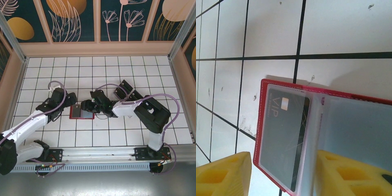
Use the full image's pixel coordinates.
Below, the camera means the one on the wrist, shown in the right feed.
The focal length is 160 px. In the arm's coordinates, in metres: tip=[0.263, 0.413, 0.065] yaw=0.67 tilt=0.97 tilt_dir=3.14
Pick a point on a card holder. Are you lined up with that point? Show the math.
Card holder: pixel (260, 123)
Where the gripper would land, going straight down: (328, 146)
Gap right in the picture ≈ -0.084 m
Gap up in the picture ≈ 0.015 m
Picture right, in the arm's axes = (cos(yaw), sin(yaw)) = (cos(0.67), sin(0.67)) = (0.784, 0.621)
Picture up, in the arm's axes = (-sin(yaw), cos(yaw)) = (-0.621, 0.784)
Move = gap right × picture right + gap up × picture up = -0.084 × (0.784, 0.621) + 0.015 × (-0.621, 0.784) = (-0.075, -0.040) m
Target = tip + move = (0.263, 0.413) + (-0.075, -0.040) = (0.188, 0.373) m
Length of the move = √((-0.075)² + (-0.040)²) = 0.085 m
Lined up (within 0.02 m)? 0.085 ≥ 0.02, so no
